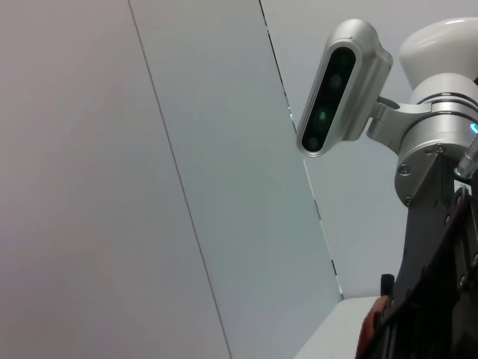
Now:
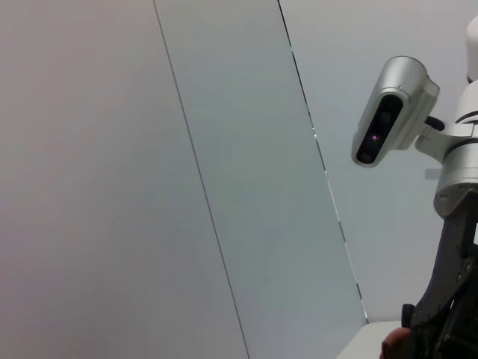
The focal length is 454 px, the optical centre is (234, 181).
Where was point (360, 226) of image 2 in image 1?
[334, 205]
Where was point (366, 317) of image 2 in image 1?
[341, 292]
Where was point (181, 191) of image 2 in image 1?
[155, 178]
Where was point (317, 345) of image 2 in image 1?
[295, 324]
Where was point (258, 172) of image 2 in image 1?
[233, 155]
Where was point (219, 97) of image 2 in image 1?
[191, 79]
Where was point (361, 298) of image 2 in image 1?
[335, 273]
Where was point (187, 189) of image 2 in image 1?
[161, 176]
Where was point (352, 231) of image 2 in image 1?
[327, 210]
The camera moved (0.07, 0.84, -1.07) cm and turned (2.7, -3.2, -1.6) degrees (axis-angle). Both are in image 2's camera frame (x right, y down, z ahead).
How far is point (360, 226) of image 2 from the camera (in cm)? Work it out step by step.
In image 1: (334, 205)
Lens distortion: small
With the camera's turn undone = (334, 205) rotated by (-2.7, 3.2, 1.6) degrees = (360, 230)
Disparity in y = 230 − 226 = 4 px, too small to triangulate
Depth by eye ≈ 97.3 cm
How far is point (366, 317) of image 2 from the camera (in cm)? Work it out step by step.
In image 1: (341, 292)
Lens distortion: small
With the camera's turn undone = (341, 292) rotated by (-2.7, 3.2, 1.6) degrees = (366, 320)
Disparity in y = 320 − 317 = 3 px, too small to triangulate
Depth by eye ≈ 99.7 cm
